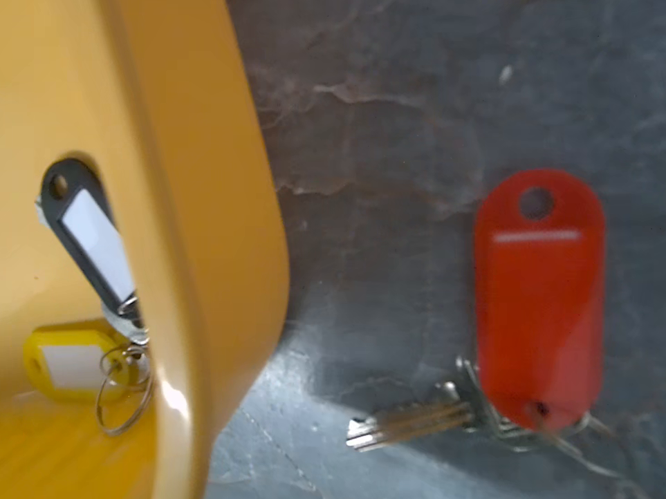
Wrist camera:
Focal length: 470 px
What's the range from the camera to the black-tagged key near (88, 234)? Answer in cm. Roughly 11.6 cm.
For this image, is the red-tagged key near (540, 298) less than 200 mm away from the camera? Yes.
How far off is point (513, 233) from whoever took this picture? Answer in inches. Roughly 3.9 in.
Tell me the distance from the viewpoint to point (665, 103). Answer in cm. Roughly 9.1 cm.
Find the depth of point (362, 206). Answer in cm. Roughly 10.9 cm.
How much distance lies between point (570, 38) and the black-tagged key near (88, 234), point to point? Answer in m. Roughly 0.114 m.
